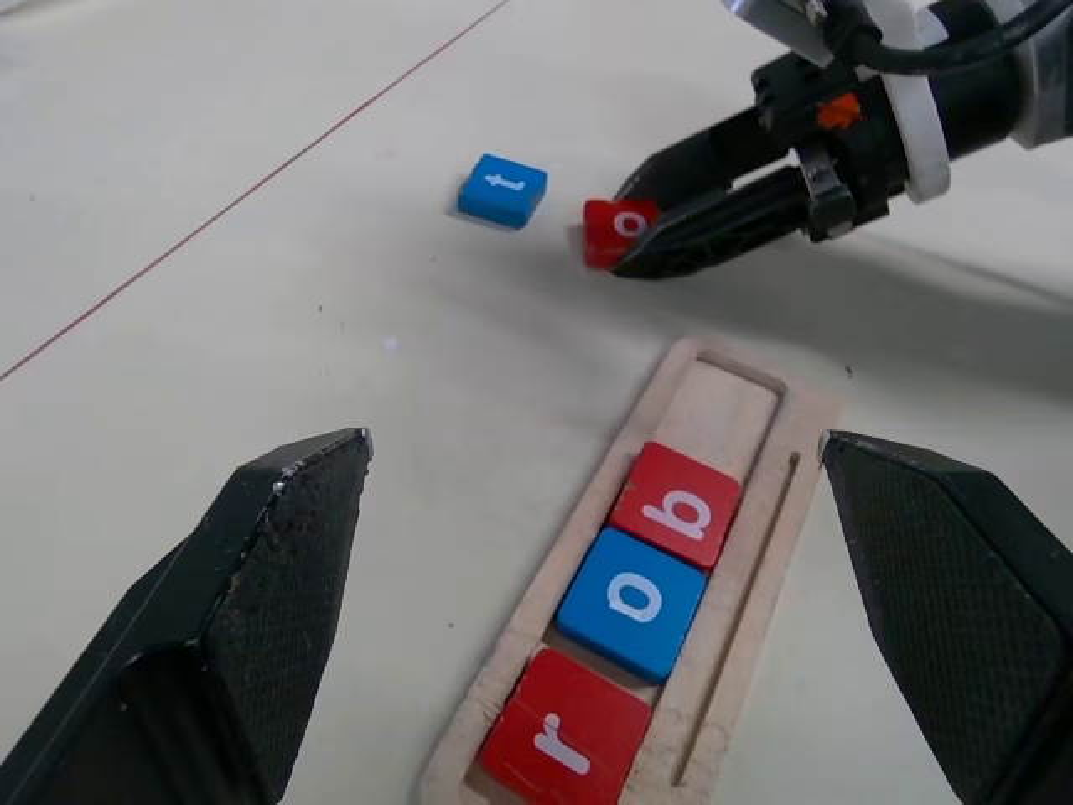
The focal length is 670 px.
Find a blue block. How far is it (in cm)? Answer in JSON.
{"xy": [631, 602], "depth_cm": 17.0}
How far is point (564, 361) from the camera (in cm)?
23.1
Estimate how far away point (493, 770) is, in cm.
14.6
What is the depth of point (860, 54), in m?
0.178
